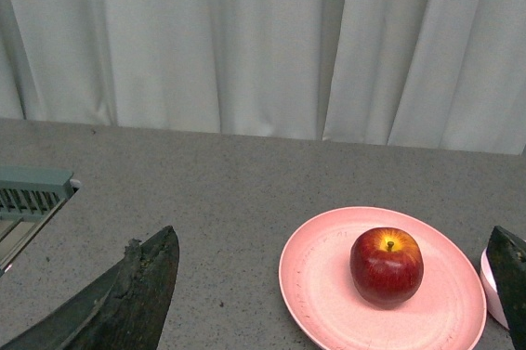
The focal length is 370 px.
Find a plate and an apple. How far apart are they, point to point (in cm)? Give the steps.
Plate: pixel (420, 337), depth ≈ 37.7 cm
Apple: pixel (385, 258), depth ≈ 37.2 cm
Difference across the image ≈ 9.1 cm
Depth difference = 37.7 - 37.2 = 0.5 cm
Straight-line distance = √(difference across the image² + depth difference²) = √(9.1² + 0.5²) = 9.1 cm
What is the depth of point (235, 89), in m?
0.687
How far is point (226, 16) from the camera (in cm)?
61.3
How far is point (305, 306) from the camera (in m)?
0.396
